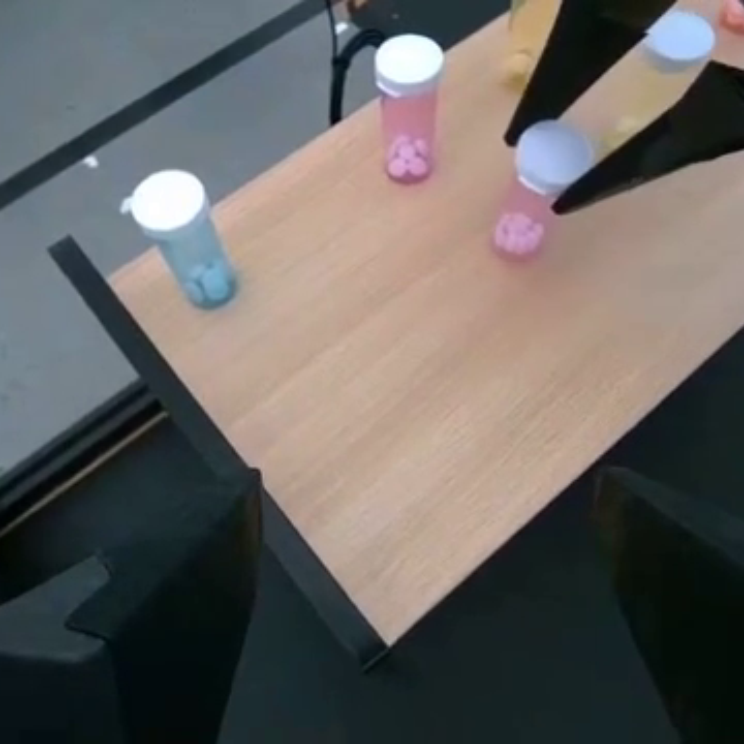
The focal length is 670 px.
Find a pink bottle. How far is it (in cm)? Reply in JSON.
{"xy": [408, 60], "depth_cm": 25.6}
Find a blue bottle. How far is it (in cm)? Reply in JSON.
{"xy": [168, 203], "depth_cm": 23.6}
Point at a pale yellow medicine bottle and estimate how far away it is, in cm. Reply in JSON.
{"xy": [678, 44], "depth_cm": 25.2}
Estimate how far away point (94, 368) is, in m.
1.406
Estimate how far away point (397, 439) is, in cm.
26.1
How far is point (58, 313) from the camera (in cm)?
146.4
